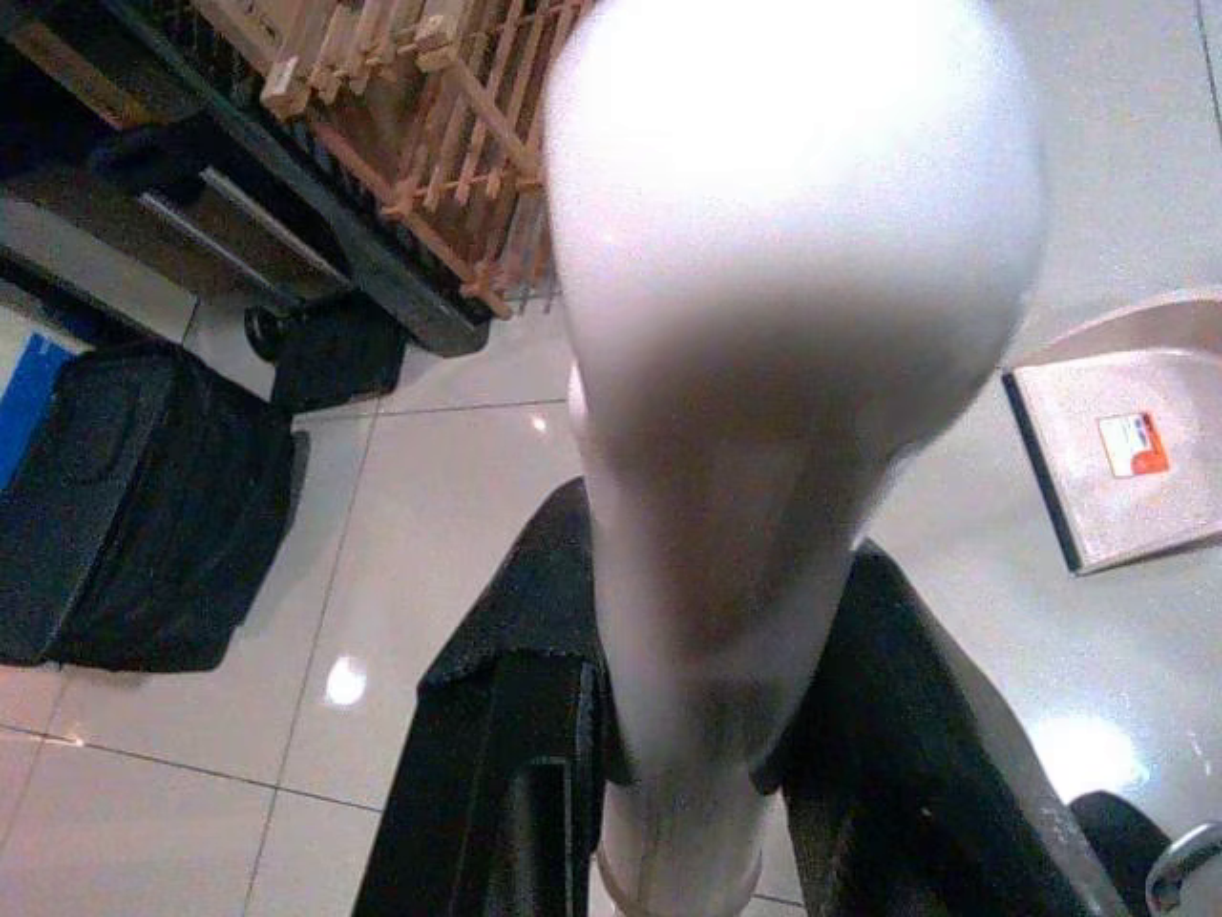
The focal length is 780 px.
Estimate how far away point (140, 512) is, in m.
1.055
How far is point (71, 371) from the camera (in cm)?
122.5
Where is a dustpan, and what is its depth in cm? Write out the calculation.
Location: (1117, 402)
Edge pixels: (1108, 316), (1167, 551)
Size in the image = √((1167 - 1108)² + (551 - 316)²) = 242 px
Real size ≈ 23.1 cm
Distance from the camera = focal length × real size / size in the image = 780 × 23.1 / 242 = 74.5 cm
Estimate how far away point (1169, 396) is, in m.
0.739
